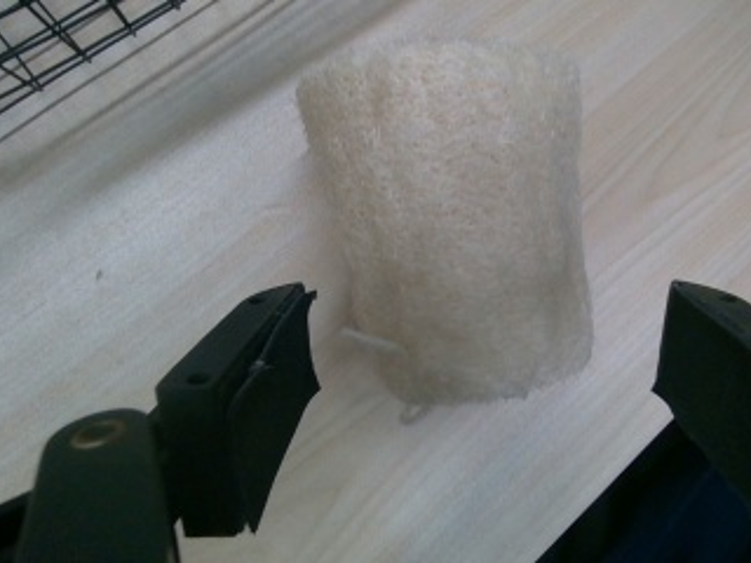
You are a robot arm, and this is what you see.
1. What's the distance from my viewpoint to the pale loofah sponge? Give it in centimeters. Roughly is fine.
The pale loofah sponge has a depth from the camera of 9 centimetres.
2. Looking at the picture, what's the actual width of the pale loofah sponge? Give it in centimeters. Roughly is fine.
A grasp on the pale loofah sponge requires a jaw opening of about 5 centimetres.
